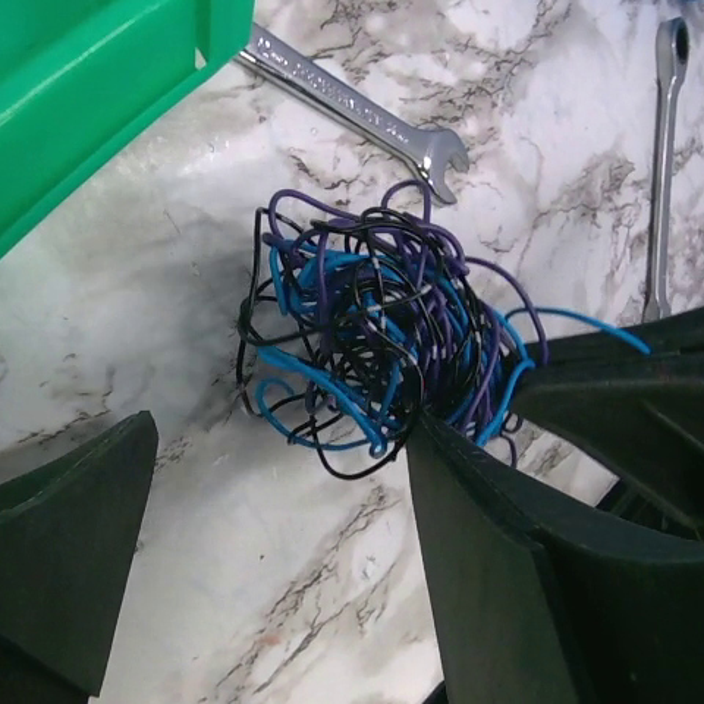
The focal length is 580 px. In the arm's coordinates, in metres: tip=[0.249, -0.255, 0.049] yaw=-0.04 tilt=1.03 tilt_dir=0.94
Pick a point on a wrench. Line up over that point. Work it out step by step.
Wrench: pixel (427, 150)
Going straight down, the gripper lands at: (213, 414)
Gap right in the image ~ 0.096 m
Gap up in the image ~ 0.094 m
Image right, in the arm's axes = (cos(yaw), sin(yaw)) = (cos(-0.04), sin(-0.04)) = (0.999, -0.040)
Image up, in the arm's axes = (-sin(yaw), cos(yaw)) = (0.040, 0.999)
Move = gap right * image right + gap up * image up = 0.096 * (0.999, -0.040) + 0.094 * (0.040, 0.999) = (0.100, 0.090) m
Goal = tip + move = (0.249, -0.255) + (0.100, 0.090) = (0.349, -0.165) m
Distance to move = sqrt(0.100**2 + 0.090**2) = 0.135 m
Lined up to begin with (within 0.02 m)? 0.135 >= 0.02, so no
